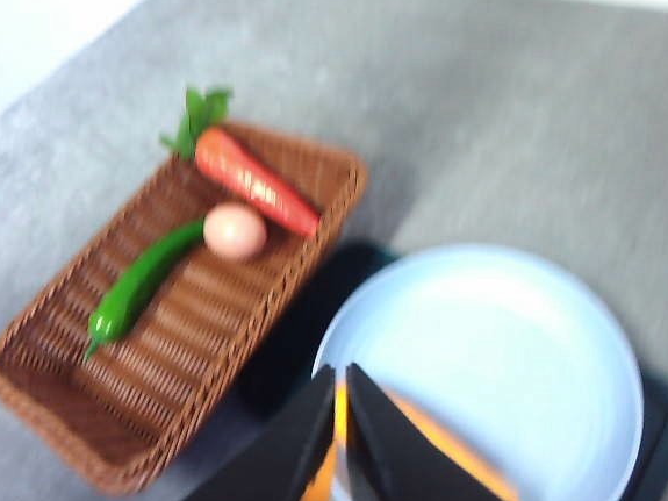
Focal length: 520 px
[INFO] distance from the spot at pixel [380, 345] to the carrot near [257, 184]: 18 cm
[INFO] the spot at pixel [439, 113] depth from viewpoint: 53 cm
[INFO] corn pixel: Corn not visible
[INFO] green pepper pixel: [137, 283]
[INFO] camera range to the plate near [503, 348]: 36 cm
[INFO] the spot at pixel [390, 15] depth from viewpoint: 65 cm
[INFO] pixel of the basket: [133, 395]
